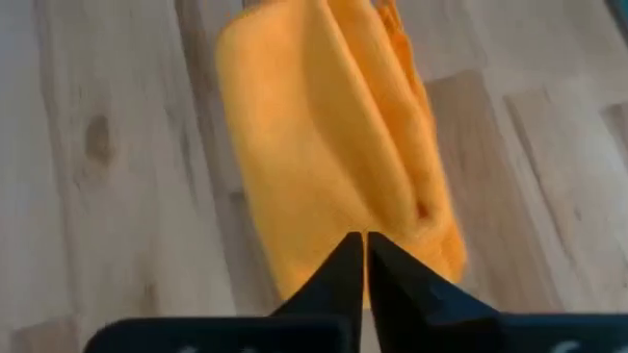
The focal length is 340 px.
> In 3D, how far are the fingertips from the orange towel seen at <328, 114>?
The fingertips are 3.7 inches from the orange towel seen at <328, 114>.
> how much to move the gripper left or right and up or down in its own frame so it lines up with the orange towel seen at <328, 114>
Aligning the claw with the orange towel seen at <328, 114> in the gripper's own frame takes 0.6 inches to the left and 1.2 inches up.
